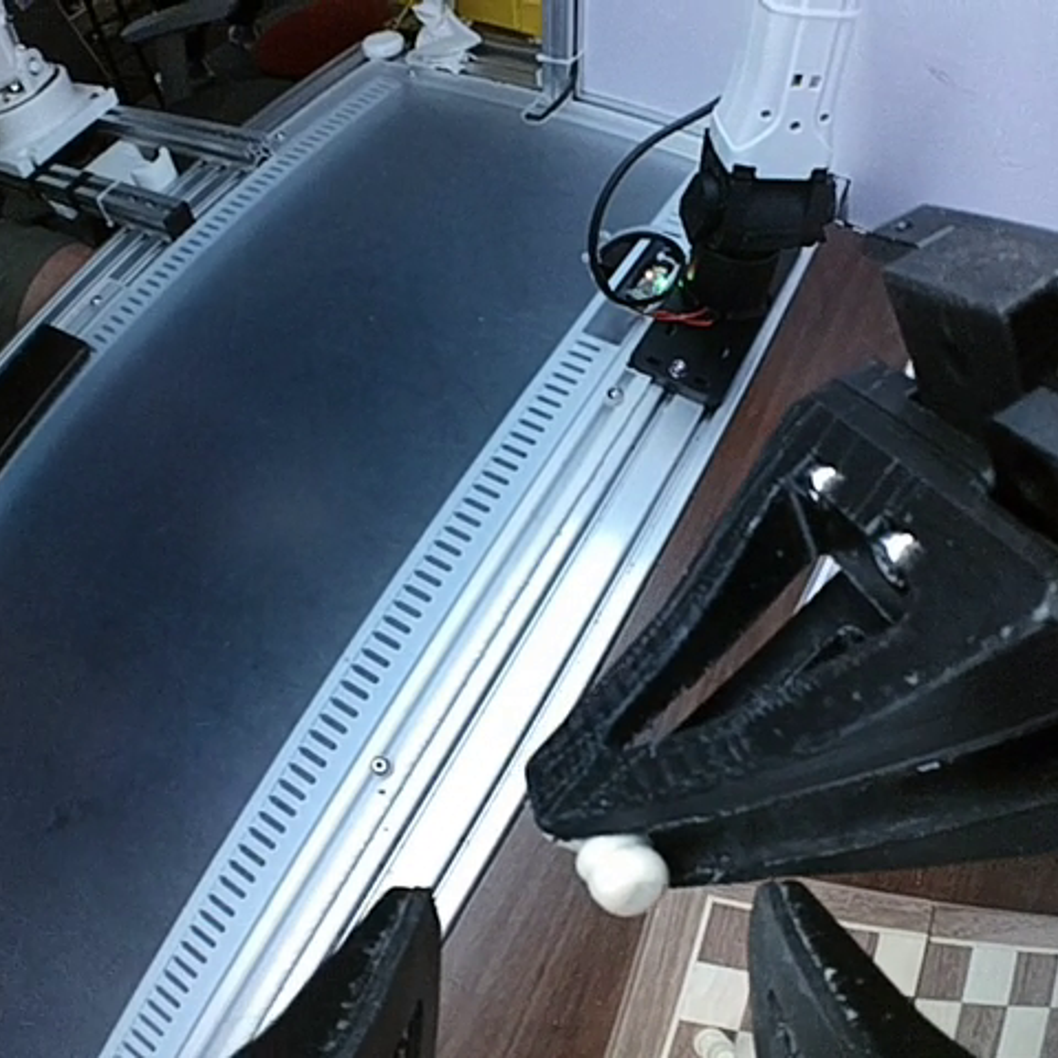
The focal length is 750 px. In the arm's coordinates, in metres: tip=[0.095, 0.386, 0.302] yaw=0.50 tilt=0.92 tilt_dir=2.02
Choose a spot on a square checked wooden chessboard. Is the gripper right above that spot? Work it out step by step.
Square checked wooden chessboard: at (1017, 986)
Spot straight below the gripper: (564, 911)
Offset right in the picture: about 0.237 m
Offset up in the picture: about -0.069 m
Picture right, in the arm's axes = (cos(yaw), sin(yaw)) = (cos(0.50), sin(0.50)) = (0.878, 0.479)
Picture up, in the arm's axes = (-sin(yaw), cos(yaw)) = (-0.479, 0.878)
Move = offset right * picture right + offset up * picture up = 0.237 * (0.878, 0.479) + (-0.069) * (-0.479, 0.878) = (0.241, 0.053) m
New position = tip + move = (0.095, 0.386) + (0.241, 0.053) = (0.336, 0.439) m
Distance to move = sqrt(0.241^2 + 0.053^2) = 0.247 m
Lined up (within 0.02 m)? 0.247 >= 0.02, so no
